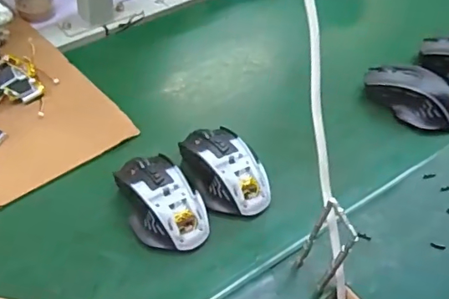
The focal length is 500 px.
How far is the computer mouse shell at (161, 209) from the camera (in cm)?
48.5
